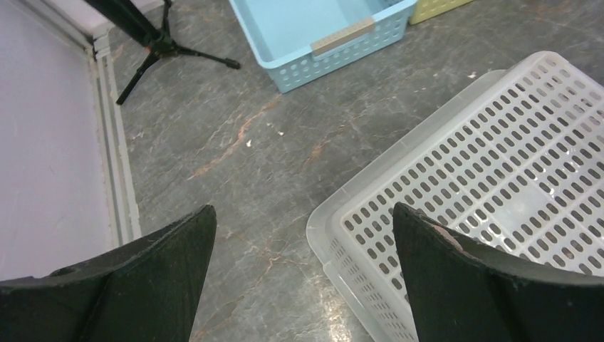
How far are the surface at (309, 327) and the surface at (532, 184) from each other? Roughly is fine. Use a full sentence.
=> In the real scene, the surface at (309, 327) and the surface at (532, 184) are separated by 27 centimeters, point to point.
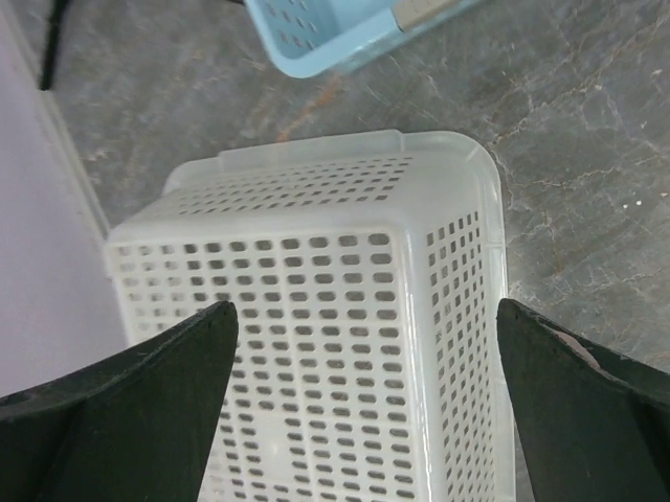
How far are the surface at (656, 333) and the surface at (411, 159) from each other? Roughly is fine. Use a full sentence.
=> In the real scene, the surface at (656, 333) and the surface at (411, 159) are separated by 19 centimeters, point to point.
